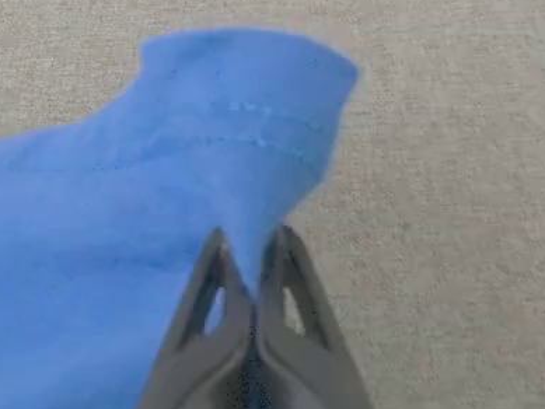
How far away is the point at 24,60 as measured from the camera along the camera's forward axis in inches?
11.44

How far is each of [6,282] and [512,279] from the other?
0.173 metres

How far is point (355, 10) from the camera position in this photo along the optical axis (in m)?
0.302

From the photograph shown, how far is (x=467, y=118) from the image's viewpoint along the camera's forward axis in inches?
10.80

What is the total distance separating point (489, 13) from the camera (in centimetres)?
30.2

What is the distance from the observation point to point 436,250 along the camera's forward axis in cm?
24.9

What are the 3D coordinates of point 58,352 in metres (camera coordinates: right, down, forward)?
(-0.068, 0.046, 0.219)

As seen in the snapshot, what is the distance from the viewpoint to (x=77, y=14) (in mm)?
306

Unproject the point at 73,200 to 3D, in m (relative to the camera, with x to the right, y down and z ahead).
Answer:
(-0.070, -0.001, 0.241)

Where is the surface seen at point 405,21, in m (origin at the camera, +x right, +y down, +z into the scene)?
(0.058, -0.080, 0.299)

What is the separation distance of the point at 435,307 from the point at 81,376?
117 mm

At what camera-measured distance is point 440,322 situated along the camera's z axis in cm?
23.8

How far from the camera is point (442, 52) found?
29.0 centimetres

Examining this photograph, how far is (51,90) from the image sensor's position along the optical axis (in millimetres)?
282

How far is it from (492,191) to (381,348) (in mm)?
74
